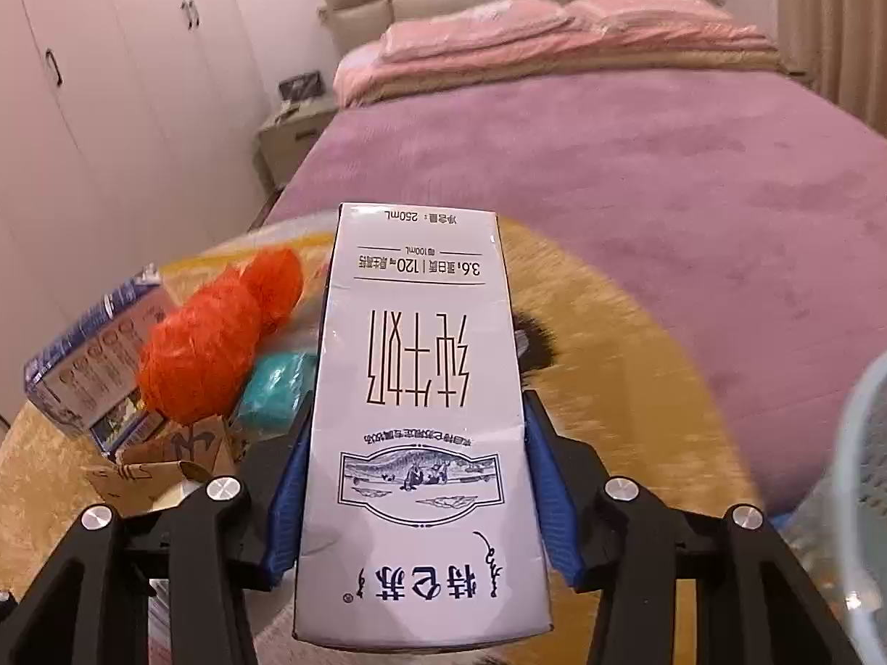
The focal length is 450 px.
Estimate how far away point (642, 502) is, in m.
0.069
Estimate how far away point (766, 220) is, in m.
0.549
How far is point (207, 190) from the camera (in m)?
1.663
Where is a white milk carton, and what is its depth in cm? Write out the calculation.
Location: (418, 419)
Edges: (311, 424), (524, 435)
Apparent span = sqrt((524 - 311)^2 + (435 - 424)^2) = 213 px
Physical span ≈ 5.0 cm
Depth = focal length * physical span / apparent span = 450 * 5.0 / 213 = 10.6 cm
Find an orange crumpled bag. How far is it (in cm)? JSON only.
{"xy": [208, 347], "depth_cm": 21.8}
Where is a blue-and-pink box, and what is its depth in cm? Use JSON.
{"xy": [92, 361], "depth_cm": 23.4}
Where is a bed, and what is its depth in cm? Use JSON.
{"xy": [643, 172], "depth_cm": 72.0}
